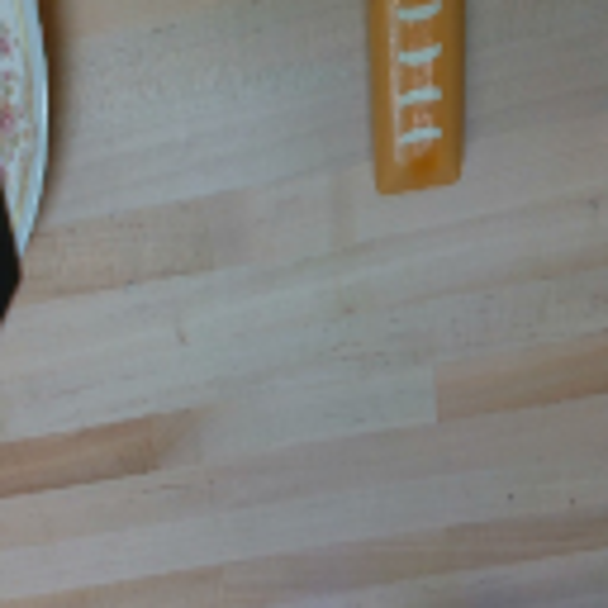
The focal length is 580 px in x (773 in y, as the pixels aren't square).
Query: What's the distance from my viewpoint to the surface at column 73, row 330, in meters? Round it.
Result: approx. 0.38 meters
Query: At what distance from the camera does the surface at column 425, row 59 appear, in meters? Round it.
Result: approx. 0.29 meters
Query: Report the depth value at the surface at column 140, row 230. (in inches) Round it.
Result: approx. 14 inches
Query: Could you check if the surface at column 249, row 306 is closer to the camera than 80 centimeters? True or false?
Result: true
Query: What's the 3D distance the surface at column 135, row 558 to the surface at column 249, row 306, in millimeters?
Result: approx. 190 millimeters
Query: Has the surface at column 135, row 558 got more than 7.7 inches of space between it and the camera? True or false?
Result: true
